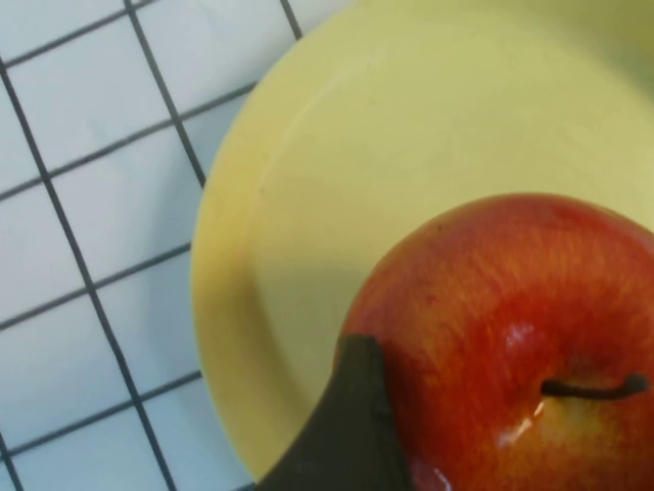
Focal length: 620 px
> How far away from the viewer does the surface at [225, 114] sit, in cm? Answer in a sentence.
The range from the camera to the surface at [225, 114] is 20.9 centimetres.
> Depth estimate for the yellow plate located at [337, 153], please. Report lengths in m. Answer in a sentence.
Seen from the camera, the yellow plate located at [337, 153] lies at a depth of 0.202 metres.
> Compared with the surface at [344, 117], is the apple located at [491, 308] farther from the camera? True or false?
False
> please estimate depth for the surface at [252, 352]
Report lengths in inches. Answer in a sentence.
The surface at [252, 352] appears at a camera distance of 7.8 inches.
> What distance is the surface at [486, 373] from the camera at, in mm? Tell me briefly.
The depth of the surface at [486, 373] is 94 millimetres.
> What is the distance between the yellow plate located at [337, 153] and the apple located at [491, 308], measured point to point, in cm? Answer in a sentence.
A straight line from the yellow plate located at [337, 153] to the apple located at [491, 308] would be 11.6 centimetres long.
